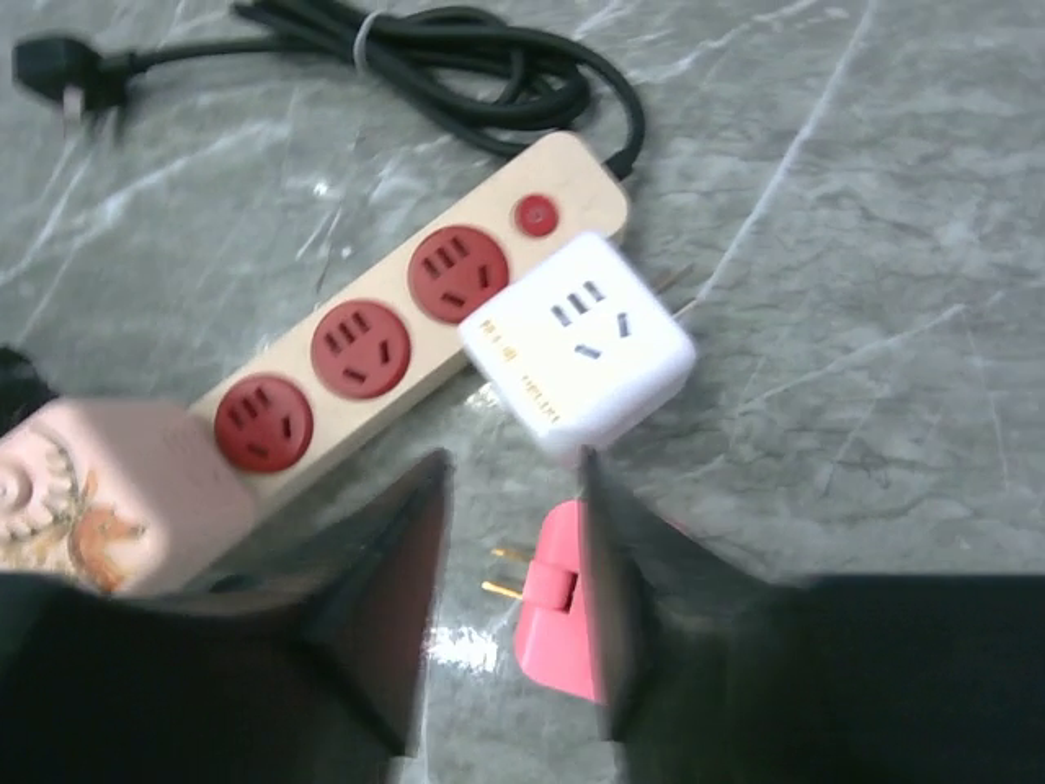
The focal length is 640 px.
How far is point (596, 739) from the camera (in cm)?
22.8
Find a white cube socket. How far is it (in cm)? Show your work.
Position in the image: (578, 347)
Opposite edges: (506, 406), (654, 293)
Size in the image = sqrt((654 - 506)**2 + (406 - 293)**2) = 186 px
Physical size ~ 5.7 cm
Distance from the camera = focal length * physical size / size in the image = 640 * 5.7 / 186 = 19.6 cm
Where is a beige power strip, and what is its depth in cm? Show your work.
Position in the image: (552, 195)
Opposite edges: (231, 461), (608, 172)
Size in the image = sqrt((608 - 231)**2 + (461 - 172)**2) = 475 px
Physical size ~ 17.4 cm
Distance from the camera = focal length * physical size / size in the image = 640 * 17.4 / 475 = 23.4 cm
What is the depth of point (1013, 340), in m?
0.23
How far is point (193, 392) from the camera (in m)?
0.28
